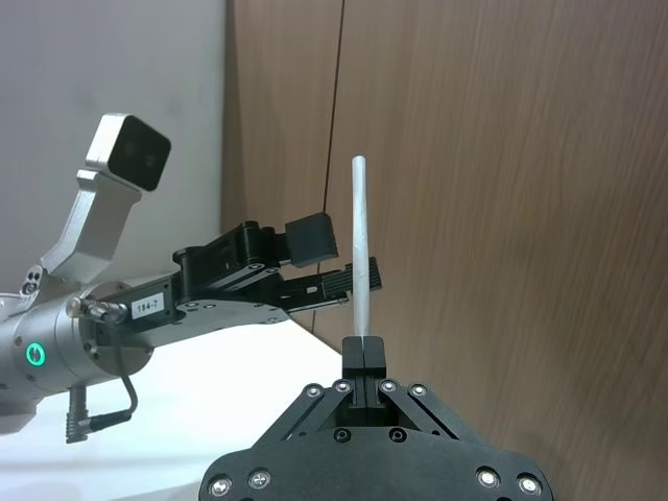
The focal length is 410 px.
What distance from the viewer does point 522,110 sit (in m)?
0.391

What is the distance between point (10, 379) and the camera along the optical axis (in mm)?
230

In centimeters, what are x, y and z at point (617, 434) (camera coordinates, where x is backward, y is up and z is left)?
(-36.4, -16.5, -25.2)

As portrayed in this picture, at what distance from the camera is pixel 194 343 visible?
2.113ft

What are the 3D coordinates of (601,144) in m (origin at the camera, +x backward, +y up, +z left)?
(-0.343, 0.090, -0.225)

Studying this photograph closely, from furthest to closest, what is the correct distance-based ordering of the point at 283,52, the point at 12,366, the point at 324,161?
the point at 283,52 > the point at 324,161 > the point at 12,366

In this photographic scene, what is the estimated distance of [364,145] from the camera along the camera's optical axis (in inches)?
22.14

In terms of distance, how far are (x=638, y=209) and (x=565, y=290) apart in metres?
0.094

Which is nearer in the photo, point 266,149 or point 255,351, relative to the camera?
point 255,351

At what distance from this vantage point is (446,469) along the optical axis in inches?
3.65

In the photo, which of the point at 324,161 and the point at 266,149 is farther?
the point at 266,149

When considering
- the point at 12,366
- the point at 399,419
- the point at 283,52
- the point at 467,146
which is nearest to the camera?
the point at 399,419

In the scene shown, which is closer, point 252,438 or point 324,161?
point 252,438

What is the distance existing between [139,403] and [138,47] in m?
0.618

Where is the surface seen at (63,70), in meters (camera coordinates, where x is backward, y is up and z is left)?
(-0.687, 0.305, 0.461)

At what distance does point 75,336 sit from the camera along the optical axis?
0.212 m

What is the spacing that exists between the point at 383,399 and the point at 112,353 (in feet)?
0.534

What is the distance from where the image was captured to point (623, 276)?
34.2cm

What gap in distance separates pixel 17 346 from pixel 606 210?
434 mm

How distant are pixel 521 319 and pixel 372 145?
11.33 inches

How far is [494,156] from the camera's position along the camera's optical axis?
0.419m

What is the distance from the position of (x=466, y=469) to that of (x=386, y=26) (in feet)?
1.738

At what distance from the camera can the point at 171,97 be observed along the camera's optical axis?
2.624 feet
